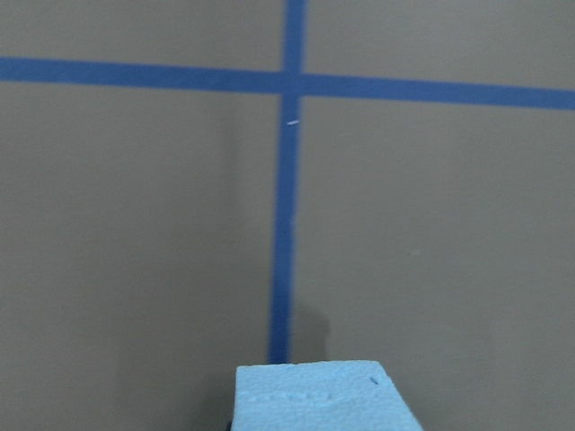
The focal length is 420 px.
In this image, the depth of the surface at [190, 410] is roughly 7.5 inches.
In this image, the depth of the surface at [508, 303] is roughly 8.3 inches.
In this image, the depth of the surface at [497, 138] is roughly 8.2 inches.
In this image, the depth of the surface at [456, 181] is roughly 8.1 inches.
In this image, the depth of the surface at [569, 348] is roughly 8.5 inches.
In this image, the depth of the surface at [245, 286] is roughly 7.6 inches.
